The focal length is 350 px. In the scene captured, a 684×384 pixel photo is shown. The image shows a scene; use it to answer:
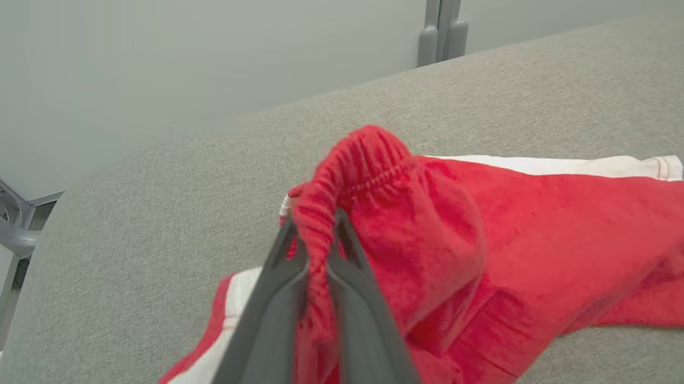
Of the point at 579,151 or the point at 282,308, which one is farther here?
the point at 579,151

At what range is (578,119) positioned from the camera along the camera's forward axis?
1.066 feet

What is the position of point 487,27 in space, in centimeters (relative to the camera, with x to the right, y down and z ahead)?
(31.3, -35.6, 79.2)

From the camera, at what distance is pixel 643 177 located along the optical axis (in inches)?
10.43

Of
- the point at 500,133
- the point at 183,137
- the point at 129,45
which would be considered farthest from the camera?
the point at 129,45

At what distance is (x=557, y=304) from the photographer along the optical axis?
7.25 inches

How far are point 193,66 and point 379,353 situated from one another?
69.6 cm

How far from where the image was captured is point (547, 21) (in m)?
0.831

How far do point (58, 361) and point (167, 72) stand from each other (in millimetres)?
550

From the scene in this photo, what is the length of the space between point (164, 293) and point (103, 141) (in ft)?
1.948

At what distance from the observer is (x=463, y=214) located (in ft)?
0.448

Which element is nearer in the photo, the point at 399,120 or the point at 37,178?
the point at 399,120

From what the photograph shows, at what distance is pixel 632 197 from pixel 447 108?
16.4 centimetres

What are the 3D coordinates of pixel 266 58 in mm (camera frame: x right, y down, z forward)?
(-148, -262, 678)

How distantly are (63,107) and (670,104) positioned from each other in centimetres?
86.4

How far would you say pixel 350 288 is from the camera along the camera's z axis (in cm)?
7.6

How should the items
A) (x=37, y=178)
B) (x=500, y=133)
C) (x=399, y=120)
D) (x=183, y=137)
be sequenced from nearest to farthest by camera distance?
1. (x=500, y=133)
2. (x=399, y=120)
3. (x=183, y=137)
4. (x=37, y=178)

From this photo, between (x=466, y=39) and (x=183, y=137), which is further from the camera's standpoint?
(x=466, y=39)

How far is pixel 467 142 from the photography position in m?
0.315

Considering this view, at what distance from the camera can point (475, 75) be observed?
398 mm

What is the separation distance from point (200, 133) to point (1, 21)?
43.8 cm

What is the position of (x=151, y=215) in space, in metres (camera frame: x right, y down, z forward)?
(-0.168, 0.021, 0.295)

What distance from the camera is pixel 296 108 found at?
1.271ft
